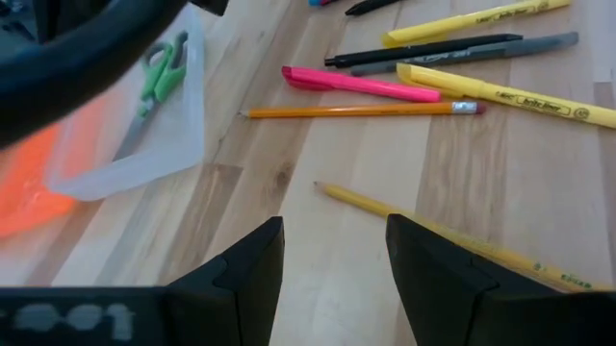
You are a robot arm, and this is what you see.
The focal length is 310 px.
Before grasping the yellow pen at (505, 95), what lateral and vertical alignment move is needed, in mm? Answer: 114 to the right, 37 up
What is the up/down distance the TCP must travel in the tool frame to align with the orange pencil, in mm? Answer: 23 up
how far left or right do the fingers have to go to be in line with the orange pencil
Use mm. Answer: 28 to the right
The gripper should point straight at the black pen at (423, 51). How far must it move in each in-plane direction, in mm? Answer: 76 to the right, 64 up
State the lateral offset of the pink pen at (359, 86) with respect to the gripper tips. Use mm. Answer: 27 to the right
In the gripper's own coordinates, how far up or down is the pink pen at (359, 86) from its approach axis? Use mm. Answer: 39 up
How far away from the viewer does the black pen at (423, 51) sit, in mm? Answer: 237
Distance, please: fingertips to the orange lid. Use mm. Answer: 346
